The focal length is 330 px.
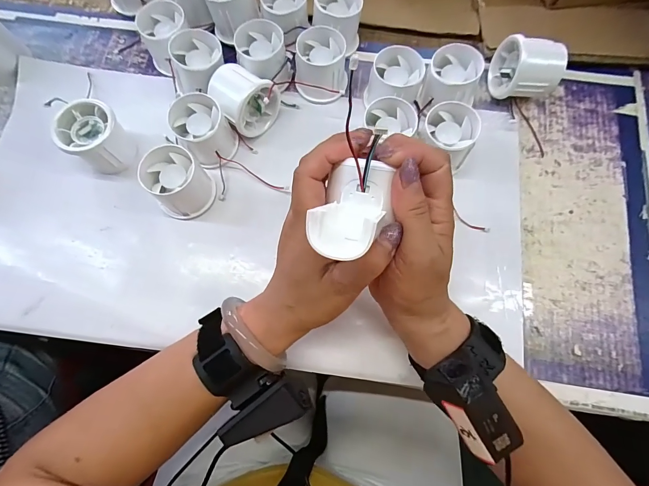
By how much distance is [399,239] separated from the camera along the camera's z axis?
204 mm

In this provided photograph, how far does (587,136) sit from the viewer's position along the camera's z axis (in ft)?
1.166

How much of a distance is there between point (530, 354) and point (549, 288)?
66mm

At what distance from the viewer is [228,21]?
357 mm

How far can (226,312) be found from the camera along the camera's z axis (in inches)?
9.81

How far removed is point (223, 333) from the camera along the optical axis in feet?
0.793

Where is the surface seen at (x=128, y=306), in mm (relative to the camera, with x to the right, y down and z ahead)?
(-188, 61, 315)

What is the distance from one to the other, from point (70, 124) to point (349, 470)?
47.6cm

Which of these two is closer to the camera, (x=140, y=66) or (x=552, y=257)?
(x=552, y=257)

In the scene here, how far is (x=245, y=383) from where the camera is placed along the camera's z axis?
24.3 cm

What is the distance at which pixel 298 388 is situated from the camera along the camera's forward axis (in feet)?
0.827

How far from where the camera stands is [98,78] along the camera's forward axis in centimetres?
37.3

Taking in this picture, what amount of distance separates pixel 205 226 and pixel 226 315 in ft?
0.397

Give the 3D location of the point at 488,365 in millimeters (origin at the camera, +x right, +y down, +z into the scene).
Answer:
(116, 87, 233)

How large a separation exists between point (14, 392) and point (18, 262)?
263 millimetres

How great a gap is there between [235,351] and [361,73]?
0.329m

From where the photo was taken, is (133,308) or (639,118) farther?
(639,118)

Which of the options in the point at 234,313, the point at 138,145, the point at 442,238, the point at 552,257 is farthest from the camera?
the point at 138,145

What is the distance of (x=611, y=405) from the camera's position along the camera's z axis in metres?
0.290

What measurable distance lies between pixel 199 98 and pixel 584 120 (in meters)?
0.409

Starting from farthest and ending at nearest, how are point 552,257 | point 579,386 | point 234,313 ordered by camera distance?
point 552,257
point 579,386
point 234,313

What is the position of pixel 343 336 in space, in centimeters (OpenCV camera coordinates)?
(1.8, 8.8, 31.2)

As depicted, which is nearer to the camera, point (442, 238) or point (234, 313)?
point (442, 238)
